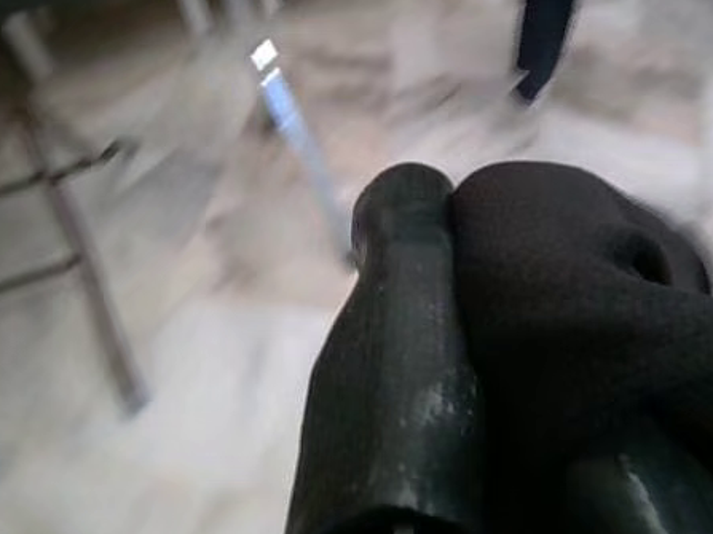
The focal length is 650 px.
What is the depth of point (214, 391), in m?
0.926
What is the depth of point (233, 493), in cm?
82.7
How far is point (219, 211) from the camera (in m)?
1.191
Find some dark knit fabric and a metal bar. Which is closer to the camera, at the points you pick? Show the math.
Dark knit fabric: pixel (595, 324), depth ≈ 6.0 cm
Metal bar: pixel (61, 200), depth ≈ 92.3 cm
Depths: 6.0 < 92.3
Answer: dark knit fabric
